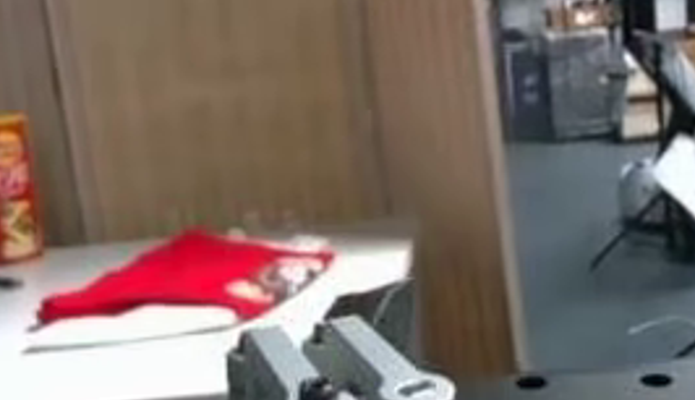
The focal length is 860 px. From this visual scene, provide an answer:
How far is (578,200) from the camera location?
456.3cm

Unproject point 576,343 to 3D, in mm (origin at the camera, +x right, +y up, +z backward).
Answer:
(744, -468, -2767)

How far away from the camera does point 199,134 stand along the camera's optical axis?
1.520 m

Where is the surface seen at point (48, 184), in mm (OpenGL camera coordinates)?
(-470, 33, -1542)

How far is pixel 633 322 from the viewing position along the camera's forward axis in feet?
9.296

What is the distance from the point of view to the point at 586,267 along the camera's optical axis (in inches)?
135.92

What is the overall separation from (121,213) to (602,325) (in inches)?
72.69

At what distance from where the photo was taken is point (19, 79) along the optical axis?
1.539 metres

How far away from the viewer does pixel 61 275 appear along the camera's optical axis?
124.8 cm

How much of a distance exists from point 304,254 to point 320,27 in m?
0.537

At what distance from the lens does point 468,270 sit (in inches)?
48.18

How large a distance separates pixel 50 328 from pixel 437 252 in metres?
0.557

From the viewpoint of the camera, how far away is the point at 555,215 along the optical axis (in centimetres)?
434.4

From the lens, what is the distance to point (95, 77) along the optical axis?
4.877ft

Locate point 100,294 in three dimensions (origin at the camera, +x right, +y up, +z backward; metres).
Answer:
(-0.254, -0.096, -1.023)

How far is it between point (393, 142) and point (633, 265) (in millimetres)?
2214

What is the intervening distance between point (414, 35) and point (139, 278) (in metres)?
0.506
